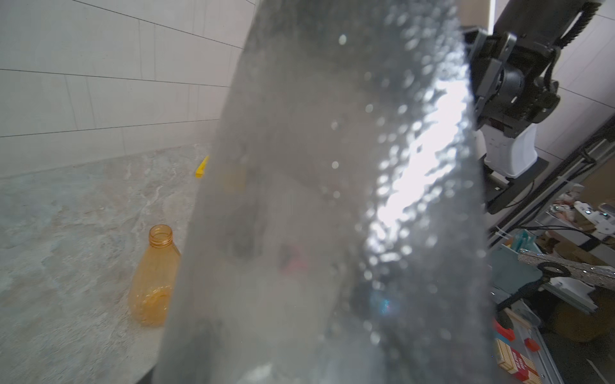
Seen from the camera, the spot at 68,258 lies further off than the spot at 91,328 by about 5.5 cm.
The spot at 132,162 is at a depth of 59.5 cm.
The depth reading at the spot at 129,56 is 54.6 cm.
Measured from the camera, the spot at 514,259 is 68.2 cm away.
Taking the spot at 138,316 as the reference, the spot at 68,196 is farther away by 10.8 cm.
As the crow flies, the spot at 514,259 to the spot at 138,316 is 100.3 cm.
